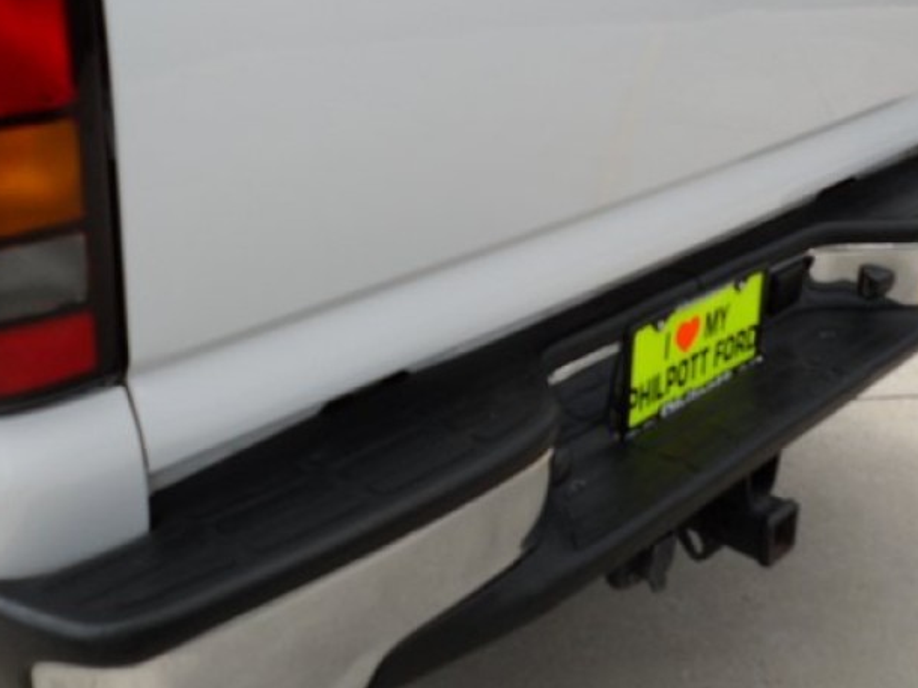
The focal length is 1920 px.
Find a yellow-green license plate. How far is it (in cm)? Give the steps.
Position in the image: (693, 350)
Edge pixels: (623, 410), (763, 285)
Size in pixels = sqrt((763 - 623)^2 + (410 - 285)^2) = 188 px
Physical size: about 24.9 cm
Depth = focal length * physical size / size in pixels = 1920 * 24.9 / 188 = 254.3 cm
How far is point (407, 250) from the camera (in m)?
2.195
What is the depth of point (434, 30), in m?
2.107
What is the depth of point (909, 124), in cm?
297.5
